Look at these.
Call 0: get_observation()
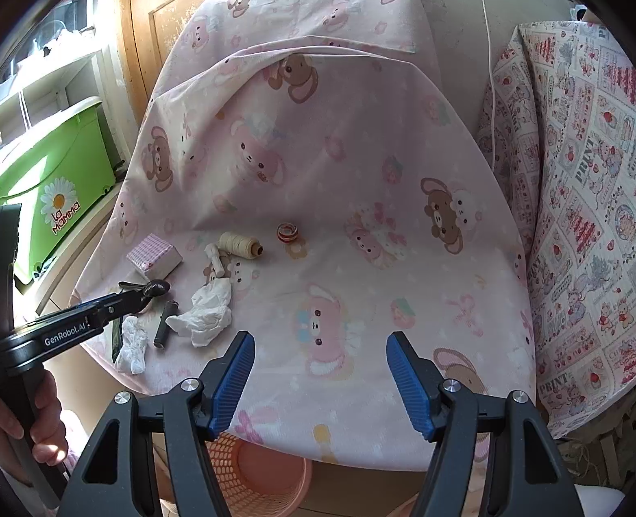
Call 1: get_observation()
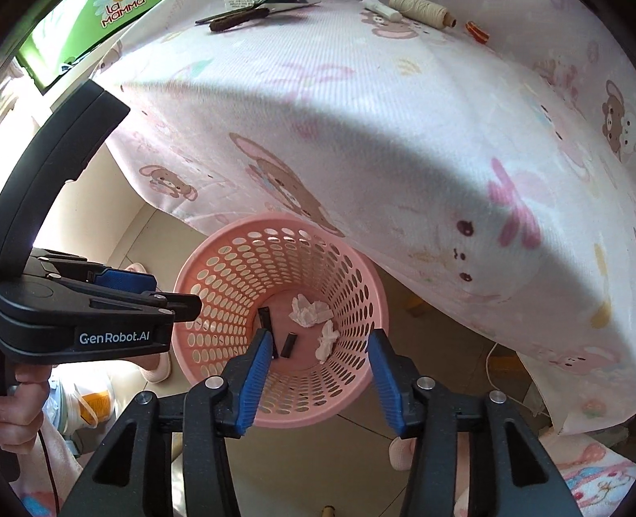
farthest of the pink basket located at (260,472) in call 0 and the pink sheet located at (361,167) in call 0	The pink basket.
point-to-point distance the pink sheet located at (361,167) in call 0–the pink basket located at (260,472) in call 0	62 cm.
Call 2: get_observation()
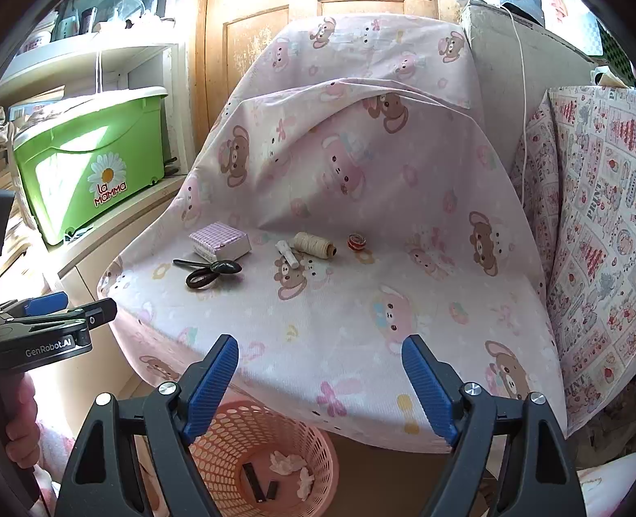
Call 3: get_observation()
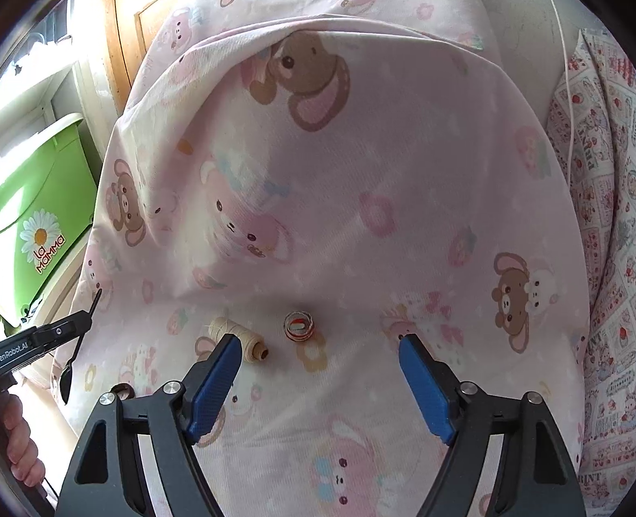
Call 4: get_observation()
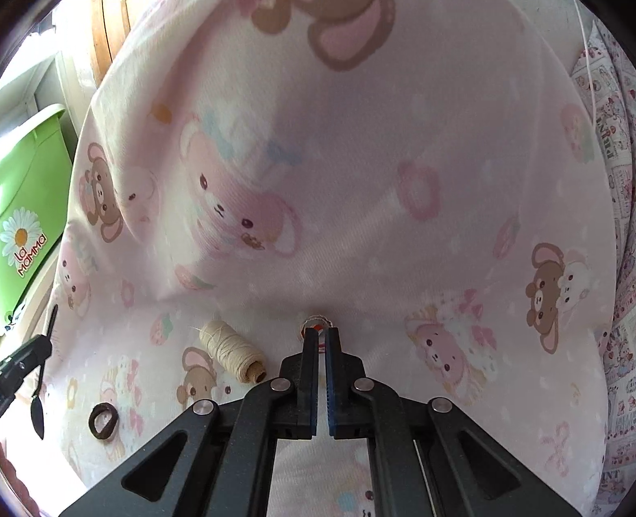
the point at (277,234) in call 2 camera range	36 cm.
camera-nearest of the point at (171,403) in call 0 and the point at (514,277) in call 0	The point at (171,403) in call 0.
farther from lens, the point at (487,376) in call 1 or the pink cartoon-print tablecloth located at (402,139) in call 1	The point at (487,376) in call 1.
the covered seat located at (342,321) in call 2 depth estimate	22 cm.
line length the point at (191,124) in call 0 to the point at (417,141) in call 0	24 cm.
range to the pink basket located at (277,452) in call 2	42 cm.
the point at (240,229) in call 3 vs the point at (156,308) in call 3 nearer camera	The point at (240,229) in call 3.
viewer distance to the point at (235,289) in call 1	38 cm.
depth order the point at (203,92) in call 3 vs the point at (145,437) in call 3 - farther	The point at (145,437) in call 3.
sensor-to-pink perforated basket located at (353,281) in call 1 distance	31 cm.
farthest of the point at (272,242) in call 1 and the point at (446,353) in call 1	The point at (446,353) in call 1.
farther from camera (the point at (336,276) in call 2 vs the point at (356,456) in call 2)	The point at (356,456) in call 2.
